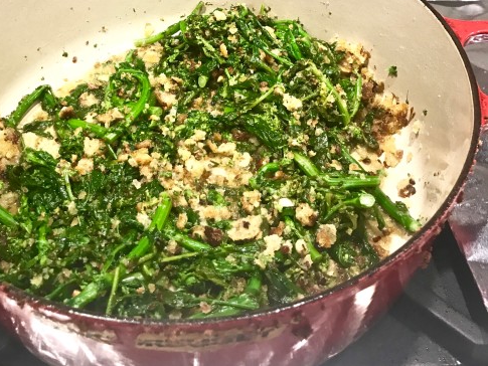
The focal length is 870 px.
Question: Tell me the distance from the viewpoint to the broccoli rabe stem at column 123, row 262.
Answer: 44 cm.

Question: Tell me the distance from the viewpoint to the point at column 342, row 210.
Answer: 47 cm.

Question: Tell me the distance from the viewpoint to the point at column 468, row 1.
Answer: 64 cm.

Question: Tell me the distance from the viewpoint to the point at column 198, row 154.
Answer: 49 cm.

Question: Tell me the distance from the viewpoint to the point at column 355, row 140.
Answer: 52 cm.

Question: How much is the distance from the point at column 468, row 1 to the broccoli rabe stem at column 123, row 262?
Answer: 36 cm.

